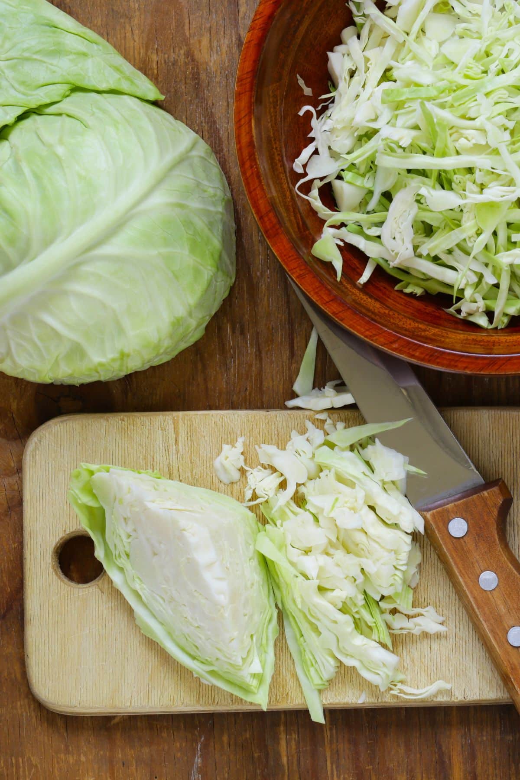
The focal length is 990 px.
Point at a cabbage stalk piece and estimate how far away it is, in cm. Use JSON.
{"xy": [186, 571], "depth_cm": 45.3}
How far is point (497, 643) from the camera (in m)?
0.462
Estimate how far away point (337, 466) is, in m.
0.470
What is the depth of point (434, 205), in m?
0.405
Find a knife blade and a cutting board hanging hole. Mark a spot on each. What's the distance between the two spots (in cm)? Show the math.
Knife blade: pixel (394, 403), depth ≈ 46.5 cm
Cutting board hanging hole: pixel (76, 560), depth ≈ 50.1 cm
Gap across the image ≈ 17.5 cm
Depth gap = 50.1 − 46.5 = 3.6 cm
Distance = √(gap across the image² + depth gap²) = √(17.5² + 3.6²) = 17.9 cm
